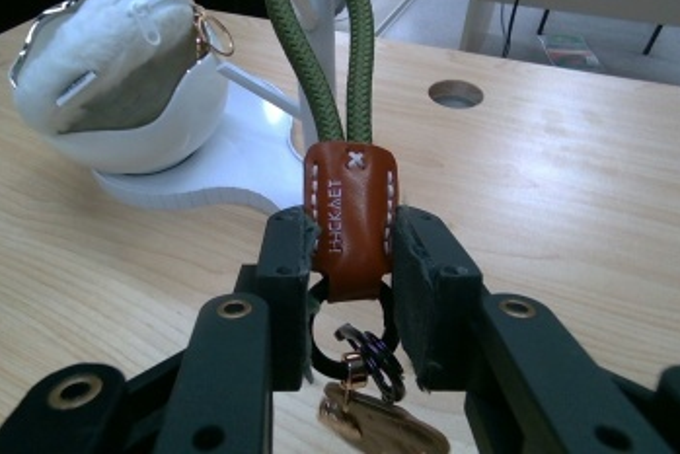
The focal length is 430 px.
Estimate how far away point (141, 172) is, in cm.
29.5
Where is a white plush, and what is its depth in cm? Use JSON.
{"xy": [100, 41], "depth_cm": 20.9}
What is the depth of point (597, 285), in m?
0.243
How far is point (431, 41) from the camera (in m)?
1.926
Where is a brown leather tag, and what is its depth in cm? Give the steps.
Position in the image: (349, 170)
Opposite edges: (350, 143), (350, 299)
Apparent size = 299 − 143 = 156 px
Real size ≈ 3.5 cm
Distance = focal length × real size / apparent size = 430 × 3.5 / 156 = 9.6 cm
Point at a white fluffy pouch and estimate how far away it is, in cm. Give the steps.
Position in the image: (121, 86)
Opposite edges: (29, 122), (199, 49)
Apparent size = √((199 − 29)² + (122 − 49)²) = 185 px
Real size ≈ 10.2 cm
Distance = focal length × real size / apparent size = 430 × 10.2 / 185 = 23.7 cm
